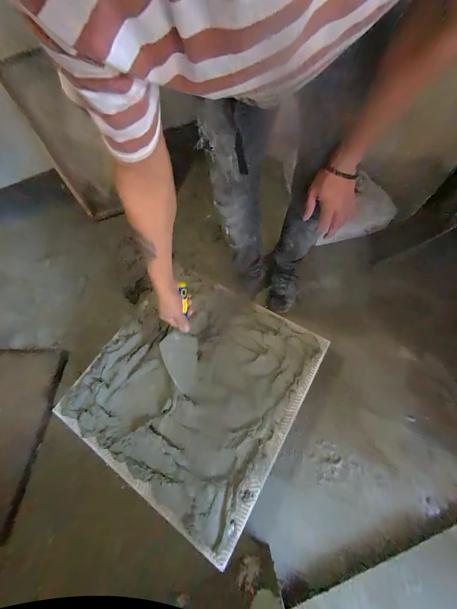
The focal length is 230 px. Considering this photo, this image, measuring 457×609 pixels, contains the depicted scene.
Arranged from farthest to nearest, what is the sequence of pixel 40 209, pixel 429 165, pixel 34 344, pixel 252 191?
pixel 40 209
pixel 34 344
pixel 429 165
pixel 252 191

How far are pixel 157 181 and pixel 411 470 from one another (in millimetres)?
1066

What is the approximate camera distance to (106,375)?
2.289 feet

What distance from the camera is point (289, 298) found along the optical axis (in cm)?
97.1

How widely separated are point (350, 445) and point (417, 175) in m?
1.04

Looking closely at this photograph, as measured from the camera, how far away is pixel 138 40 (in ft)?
0.64

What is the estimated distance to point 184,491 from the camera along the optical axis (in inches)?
21.91

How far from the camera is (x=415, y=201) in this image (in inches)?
36.04

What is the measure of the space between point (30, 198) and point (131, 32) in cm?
141.4

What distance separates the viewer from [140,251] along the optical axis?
1.03 meters

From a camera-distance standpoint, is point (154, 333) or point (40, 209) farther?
point (40, 209)

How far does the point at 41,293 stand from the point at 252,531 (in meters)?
1.31

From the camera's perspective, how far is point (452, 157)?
81.5cm

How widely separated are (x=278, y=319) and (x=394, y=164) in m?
0.85

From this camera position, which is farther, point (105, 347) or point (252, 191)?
point (105, 347)

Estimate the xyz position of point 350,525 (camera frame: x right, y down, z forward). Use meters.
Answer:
(0.352, 0.638, 0.668)

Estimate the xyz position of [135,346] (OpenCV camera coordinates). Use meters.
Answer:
(-0.293, 0.133, 0.732)

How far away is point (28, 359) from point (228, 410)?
3.300ft

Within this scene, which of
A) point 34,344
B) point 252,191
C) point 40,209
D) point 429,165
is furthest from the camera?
point 40,209

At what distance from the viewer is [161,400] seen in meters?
0.66

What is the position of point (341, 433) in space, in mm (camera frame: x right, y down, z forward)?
(386, 442, 796)

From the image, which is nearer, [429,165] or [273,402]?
[273,402]

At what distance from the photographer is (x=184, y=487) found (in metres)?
0.56
